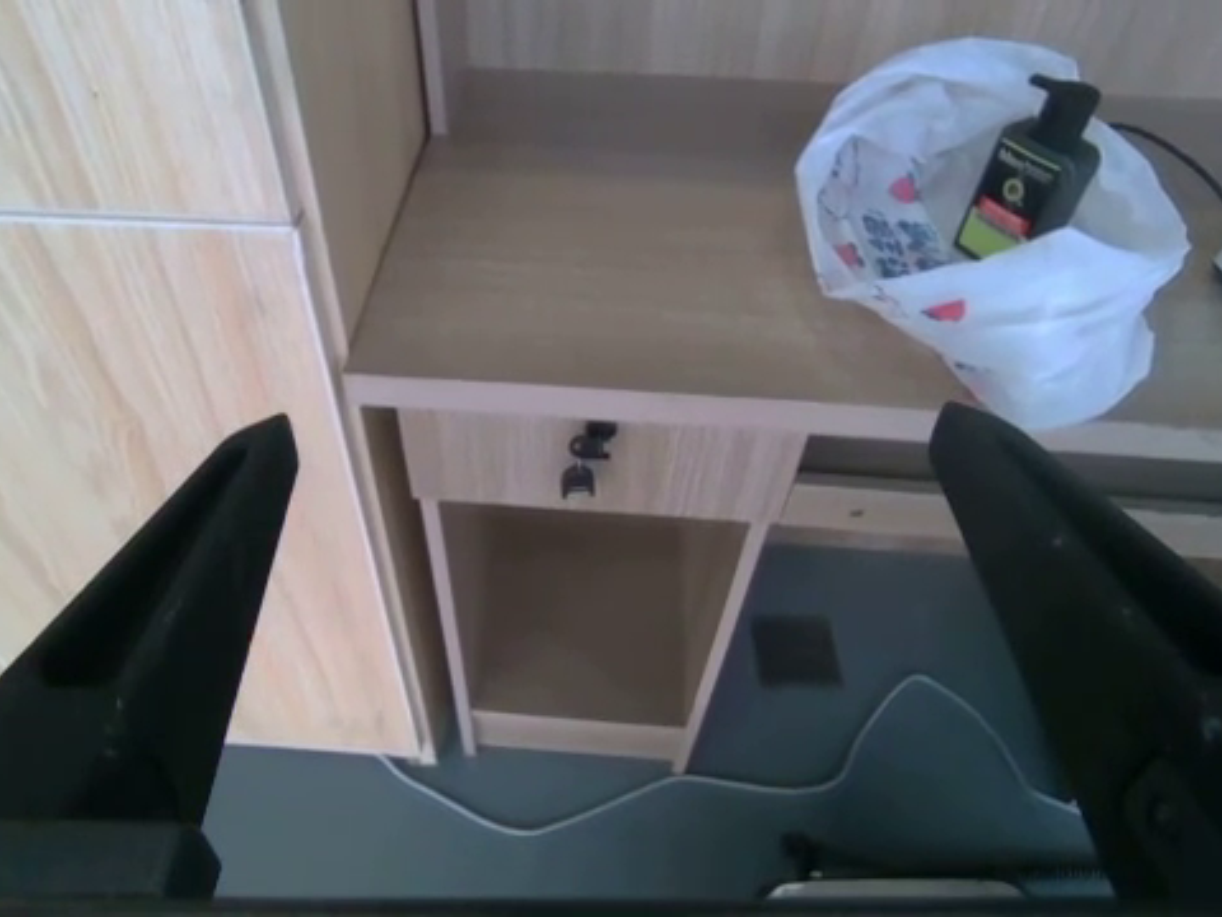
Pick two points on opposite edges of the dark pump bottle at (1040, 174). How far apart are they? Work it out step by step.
True size ≈ 6.3 cm
Opposite edges: (992, 151), (1081, 195)
Size in pixels = √((1081 - 992)² + (195 - 151)²) = 99 px
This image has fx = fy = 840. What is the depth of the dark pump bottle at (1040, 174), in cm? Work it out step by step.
Depth = focal length · true size / size in pixels = 840 · 6.3 / 99 = 53.5 cm
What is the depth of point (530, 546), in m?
1.080
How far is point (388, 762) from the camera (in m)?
1.016
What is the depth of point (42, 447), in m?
0.598
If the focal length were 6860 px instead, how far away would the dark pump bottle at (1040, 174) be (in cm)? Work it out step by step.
Depth = focal length · true size / size in pixels = 6860 · 6.3 / 99 = 436.5 cm
